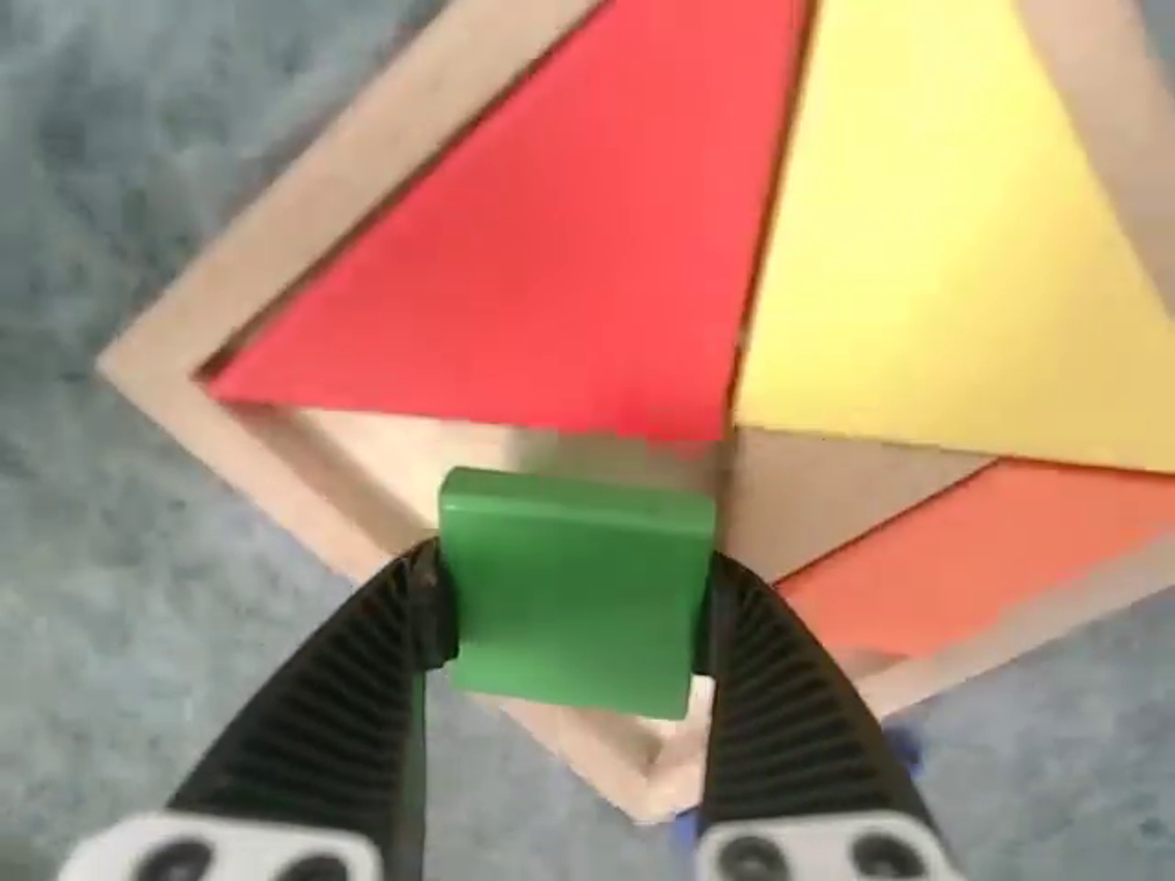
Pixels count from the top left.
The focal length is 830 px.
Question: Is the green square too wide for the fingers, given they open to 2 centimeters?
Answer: Yes

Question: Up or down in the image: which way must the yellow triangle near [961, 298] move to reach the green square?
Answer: Down

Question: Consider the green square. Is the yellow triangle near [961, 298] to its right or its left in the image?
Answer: Right

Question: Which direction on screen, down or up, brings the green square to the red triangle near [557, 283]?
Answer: Up

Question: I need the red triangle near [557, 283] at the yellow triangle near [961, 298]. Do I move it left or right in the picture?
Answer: Right

